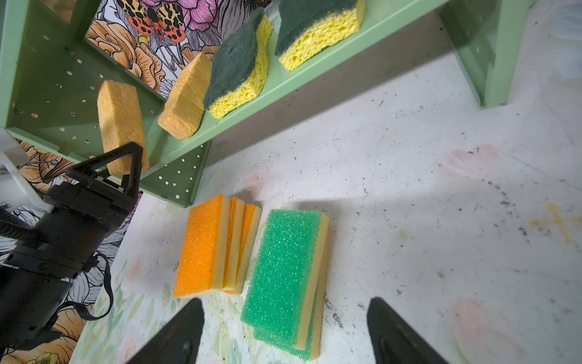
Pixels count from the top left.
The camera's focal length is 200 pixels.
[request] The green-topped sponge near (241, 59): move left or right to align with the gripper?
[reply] right
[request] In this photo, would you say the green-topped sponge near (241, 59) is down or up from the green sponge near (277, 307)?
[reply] up
